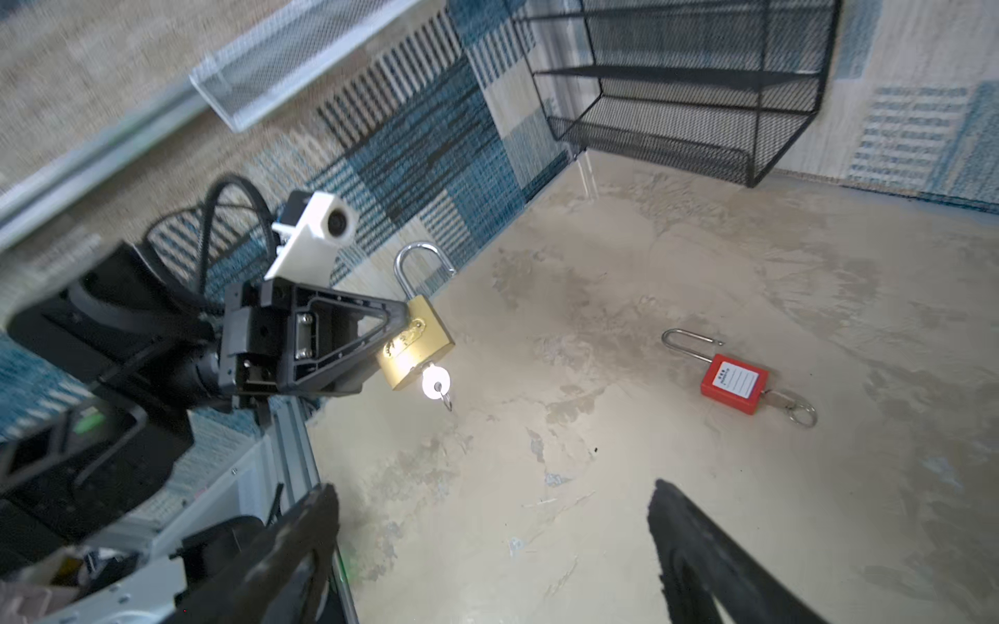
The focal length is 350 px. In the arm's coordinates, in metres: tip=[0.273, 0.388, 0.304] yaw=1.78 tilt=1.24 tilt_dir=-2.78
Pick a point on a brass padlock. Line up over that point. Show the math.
Brass padlock: pixel (417, 346)
Going straight down, the gripper lands at: (630, 604)
Error right in the image ≈ -0.071 m
Error up in the image ≈ 0.107 m
Image right, in the arm's axes = (cos(yaw), sin(yaw)) = (cos(1.78), sin(1.78)) = (-0.208, 0.978)
Image up, in the arm's axes = (-sin(yaw), cos(yaw)) = (-0.978, -0.208)
Move = error right × image right + error up × image up = -0.071 × (-0.208, 0.978) + 0.107 × (-0.978, -0.208) = (-0.090, -0.092) m
New position = tip + move = (0.273, 0.388) + (-0.090, -0.092) = (0.183, 0.296) m
Distance to move = √((-0.090)² + (-0.092)²) = 0.129 m
Already lined up (within 0.02 m)? 0.129 ≥ 0.02, so no
